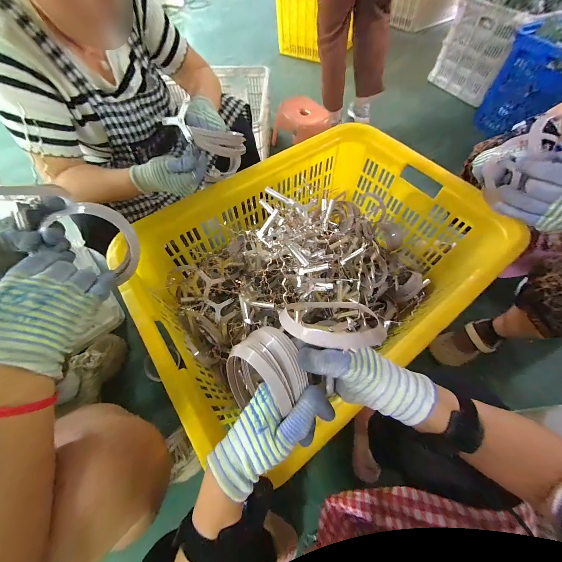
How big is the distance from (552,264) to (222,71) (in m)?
1.618

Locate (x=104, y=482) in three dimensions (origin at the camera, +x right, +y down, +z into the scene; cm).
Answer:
(-20.7, 23.6, 28.2)

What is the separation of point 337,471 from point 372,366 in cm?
58.5

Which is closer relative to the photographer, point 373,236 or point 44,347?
point 44,347

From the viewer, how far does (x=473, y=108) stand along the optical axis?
1651 millimetres

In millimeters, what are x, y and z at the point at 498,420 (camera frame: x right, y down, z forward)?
(274, 176, 303)

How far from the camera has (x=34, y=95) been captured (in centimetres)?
46.0

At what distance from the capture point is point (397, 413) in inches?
10.64

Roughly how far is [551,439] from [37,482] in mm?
552

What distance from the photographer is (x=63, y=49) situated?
1.539 feet

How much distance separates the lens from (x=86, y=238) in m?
0.589

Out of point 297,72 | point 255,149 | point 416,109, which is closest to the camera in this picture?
point 255,149

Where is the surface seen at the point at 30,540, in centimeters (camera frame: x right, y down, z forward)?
(-24.2, 25.1, 23.2)

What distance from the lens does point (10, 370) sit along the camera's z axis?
23.6cm

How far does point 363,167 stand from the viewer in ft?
2.739

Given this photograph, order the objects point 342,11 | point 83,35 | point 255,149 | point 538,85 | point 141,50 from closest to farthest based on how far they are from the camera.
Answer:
point 83,35, point 141,50, point 255,149, point 342,11, point 538,85

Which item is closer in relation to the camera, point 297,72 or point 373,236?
point 373,236

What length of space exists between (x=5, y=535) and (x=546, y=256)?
1.127 meters

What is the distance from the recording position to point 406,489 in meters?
0.363

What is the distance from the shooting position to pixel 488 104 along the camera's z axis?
1.425 meters

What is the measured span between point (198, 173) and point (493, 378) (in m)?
1.043

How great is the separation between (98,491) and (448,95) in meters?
2.535

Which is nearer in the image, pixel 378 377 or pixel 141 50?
pixel 378 377
